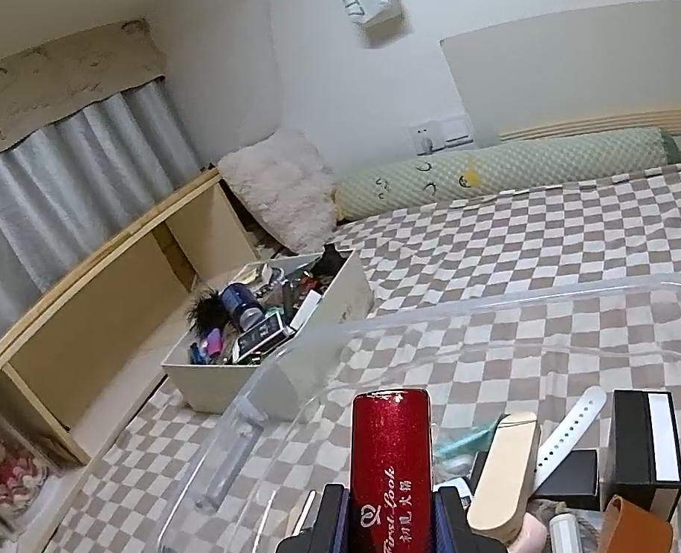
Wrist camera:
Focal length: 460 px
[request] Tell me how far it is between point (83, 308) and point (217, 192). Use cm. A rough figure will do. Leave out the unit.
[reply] 44
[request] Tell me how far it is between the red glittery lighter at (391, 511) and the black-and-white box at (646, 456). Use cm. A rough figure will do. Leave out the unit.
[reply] 24
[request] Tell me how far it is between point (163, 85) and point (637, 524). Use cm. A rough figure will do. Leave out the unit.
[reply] 165
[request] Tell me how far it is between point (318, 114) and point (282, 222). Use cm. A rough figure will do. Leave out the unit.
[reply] 38
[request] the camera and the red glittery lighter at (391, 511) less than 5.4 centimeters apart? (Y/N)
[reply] N
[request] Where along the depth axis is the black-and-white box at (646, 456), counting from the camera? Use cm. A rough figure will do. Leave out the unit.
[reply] 23
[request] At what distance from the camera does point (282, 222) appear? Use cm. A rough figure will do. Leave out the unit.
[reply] 115
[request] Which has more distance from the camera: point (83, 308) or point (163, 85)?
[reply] point (163, 85)
